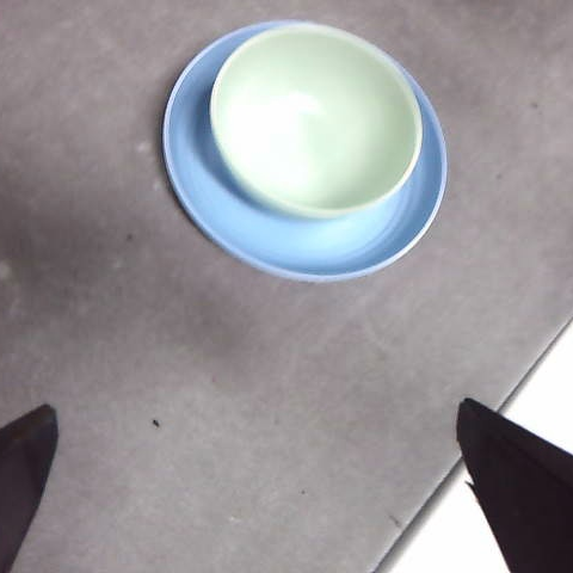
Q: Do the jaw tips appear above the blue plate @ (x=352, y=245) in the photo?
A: No.
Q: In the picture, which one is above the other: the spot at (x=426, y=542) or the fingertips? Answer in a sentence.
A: In the picture, the fingertips are above the spot at (x=426, y=542).
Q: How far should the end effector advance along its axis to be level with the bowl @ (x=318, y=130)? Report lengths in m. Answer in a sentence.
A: For the fingertips to be even with the bowl @ (x=318, y=130), the arm must advance 0.313 m.
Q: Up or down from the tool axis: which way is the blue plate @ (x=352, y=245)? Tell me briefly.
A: Go down.
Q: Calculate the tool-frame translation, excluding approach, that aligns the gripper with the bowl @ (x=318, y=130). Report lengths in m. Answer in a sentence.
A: It's 0.042 m right and 0.039 m up in the gripper's frame.
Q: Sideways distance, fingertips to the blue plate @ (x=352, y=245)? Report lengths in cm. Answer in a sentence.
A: Centering the tool tip on the blue plate @ (x=352, y=245) calls for a sideways translation of 6.4 cm right.
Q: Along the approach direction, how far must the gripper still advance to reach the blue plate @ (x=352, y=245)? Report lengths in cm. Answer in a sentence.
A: The along-axis distance from the fingertips to the blue plate @ (x=352, y=245) works out to 26.0 cm.
